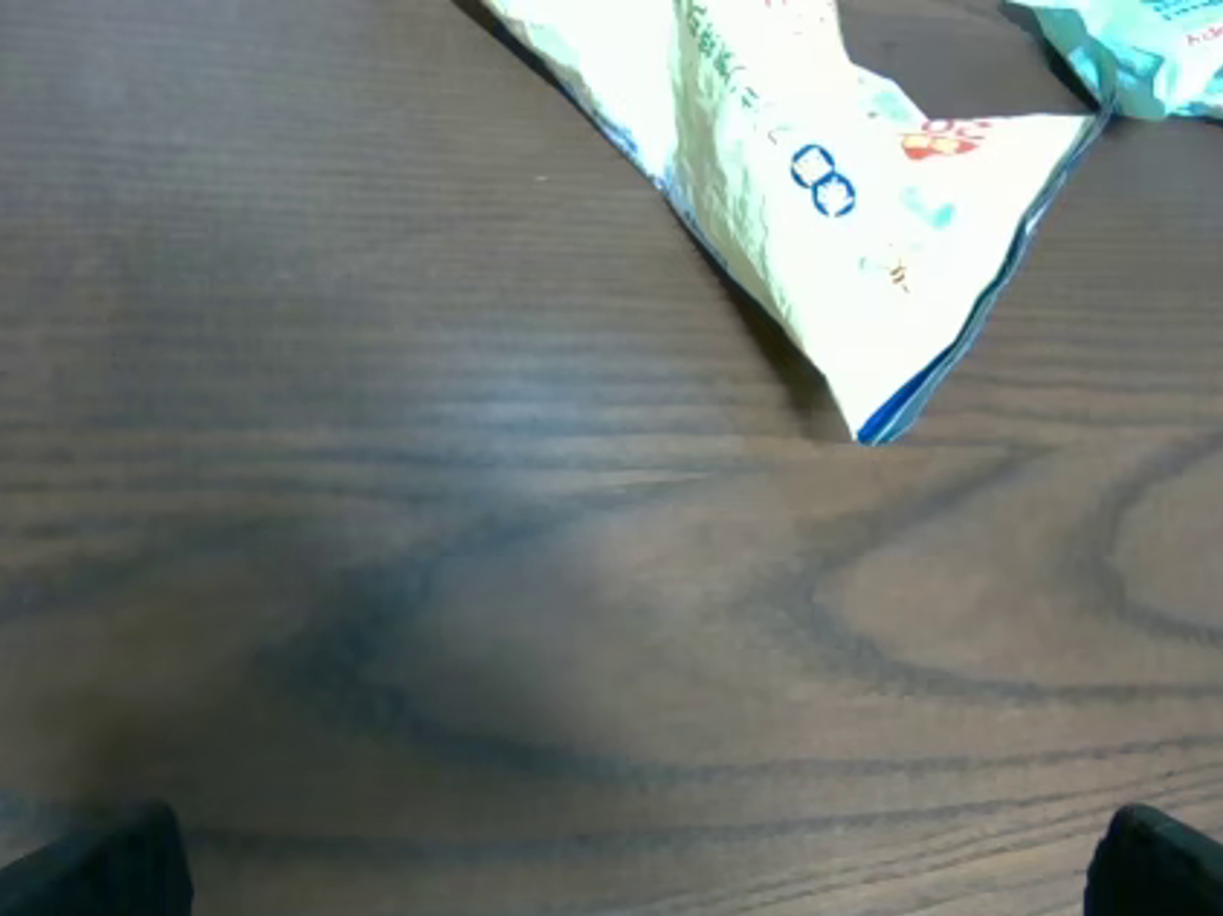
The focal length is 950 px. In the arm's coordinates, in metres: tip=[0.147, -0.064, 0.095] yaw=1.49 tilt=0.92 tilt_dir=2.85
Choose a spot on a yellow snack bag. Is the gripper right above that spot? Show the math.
Yellow snack bag: at (815, 175)
Where the gripper would land: (482, 908)
Offset right in the image ≈ 0.058 m
Offset up in the image ≈ 0.159 m
Image right, in the arm's axes = (cos(yaw), sin(yaw)) = (cos(1.49), sin(1.49)) = (0.081, 0.997)
Image up, in the arm's axes = (-sin(yaw), cos(yaw)) = (-0.997, 0.081)
Move = offset right × image right + offset up × image up = 0.058 × (0.081, 0.997) + 0.159 × (-0.997, 0.081) = (-0.154, 0.071) m
Target = tip + move = (0.147, -0.064) + (-0.154, 0.071) = (-0.007, 0.007) m
Distance to move = √((-0.154)² + 0.071²) = 0.170 m
Lined up (within 0.02 m)? 0.170 ≥ 0.02, so no
